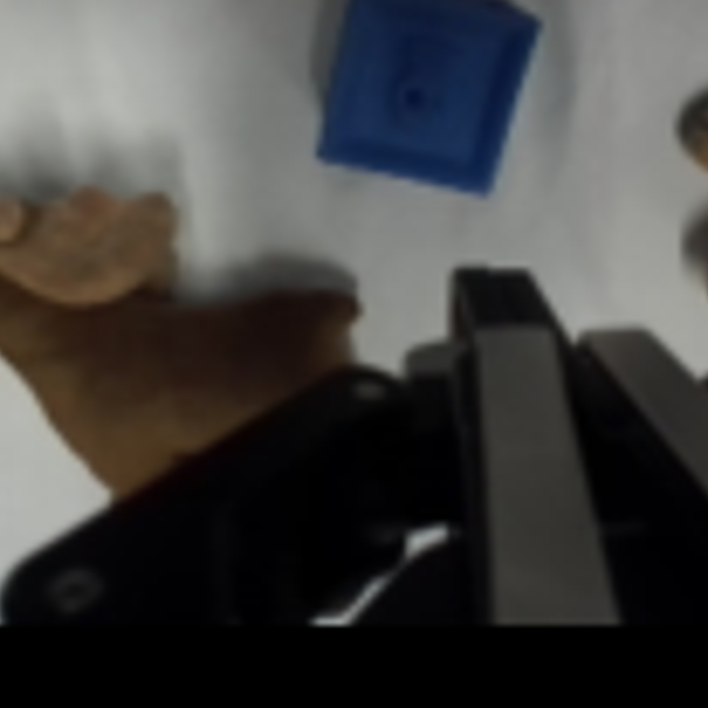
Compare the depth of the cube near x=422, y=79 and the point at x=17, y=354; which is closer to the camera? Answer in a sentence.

For the cube near x=422, y=79 versus the point at x=17, y=354, closer to the camera is the cube near x=422, y=79.

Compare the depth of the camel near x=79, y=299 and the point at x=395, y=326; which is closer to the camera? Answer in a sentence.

For the camel near x=79, y=299 versus the point at x=395, y=326, closer to the camera is the camel near x=79, y=299.

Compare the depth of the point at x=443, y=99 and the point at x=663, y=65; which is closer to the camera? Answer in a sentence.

For the point at x=443, y=99 versus the point at x=663, y=65, closer to the camera is the point at x=443, y=99.

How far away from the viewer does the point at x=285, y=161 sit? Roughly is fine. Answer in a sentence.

In this image, the depth of the point at x=285, y=161 is roughly 30 centimetres.

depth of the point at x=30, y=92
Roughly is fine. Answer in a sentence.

The photo places the point at x=30, y=92 at a depth of 29 centimetres.

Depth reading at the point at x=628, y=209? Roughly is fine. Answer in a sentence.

The point at x=628, y=209 sits 31 centimetres from the camera.

